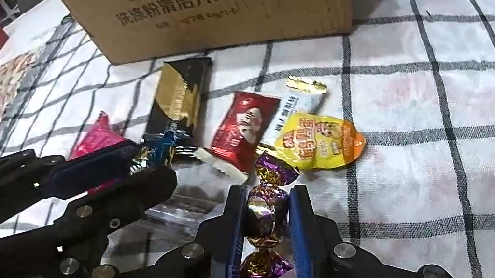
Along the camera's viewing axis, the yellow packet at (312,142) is 15.1 cm out.
